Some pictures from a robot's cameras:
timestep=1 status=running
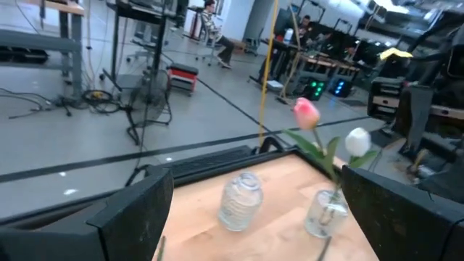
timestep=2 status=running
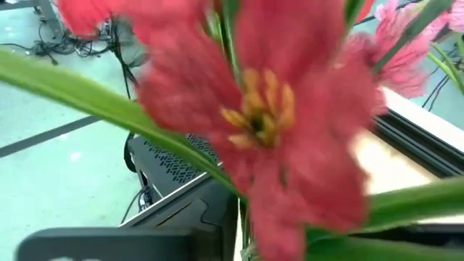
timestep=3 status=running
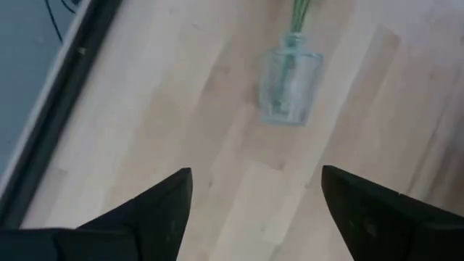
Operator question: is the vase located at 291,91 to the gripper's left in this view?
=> no
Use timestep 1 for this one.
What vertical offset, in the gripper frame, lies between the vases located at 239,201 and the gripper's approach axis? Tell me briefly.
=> Nudge it 7.6 inches down.
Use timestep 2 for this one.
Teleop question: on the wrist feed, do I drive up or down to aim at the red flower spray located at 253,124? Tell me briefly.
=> In the picture, up.
